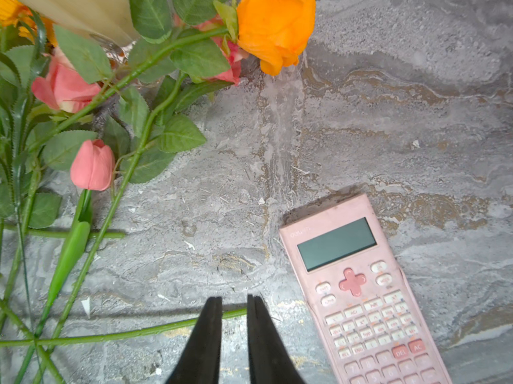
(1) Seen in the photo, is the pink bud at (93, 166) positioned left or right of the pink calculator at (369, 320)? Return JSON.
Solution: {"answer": "left"}
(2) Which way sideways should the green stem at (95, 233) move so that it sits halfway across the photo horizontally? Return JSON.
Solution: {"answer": "right"}
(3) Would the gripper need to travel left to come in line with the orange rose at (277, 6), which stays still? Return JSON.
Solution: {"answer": false}
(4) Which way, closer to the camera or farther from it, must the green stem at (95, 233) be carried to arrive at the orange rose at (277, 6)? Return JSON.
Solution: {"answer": "closer"}
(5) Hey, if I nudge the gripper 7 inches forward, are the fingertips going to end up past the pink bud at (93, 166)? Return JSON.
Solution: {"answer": true}
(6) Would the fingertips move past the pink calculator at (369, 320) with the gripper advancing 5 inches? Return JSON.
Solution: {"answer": true}
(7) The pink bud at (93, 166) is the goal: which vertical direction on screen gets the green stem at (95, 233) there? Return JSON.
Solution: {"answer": "up"}
